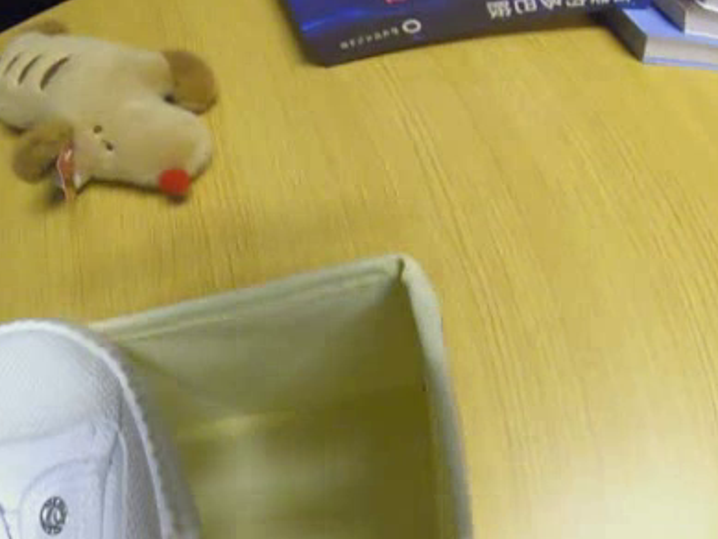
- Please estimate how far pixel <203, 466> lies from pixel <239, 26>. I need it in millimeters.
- Looks like 389 mm.
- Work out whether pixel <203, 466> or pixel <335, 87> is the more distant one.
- Pixel <335, 87> is deeper.
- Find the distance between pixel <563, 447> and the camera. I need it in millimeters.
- The camera is 292 mm from pixel <563, 447>.
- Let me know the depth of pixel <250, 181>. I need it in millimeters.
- It's about 391 mm away.
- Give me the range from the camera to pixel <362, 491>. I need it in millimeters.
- I'd say 291 mm.
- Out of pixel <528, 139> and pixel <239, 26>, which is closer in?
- Should be pixel <528, 139>.
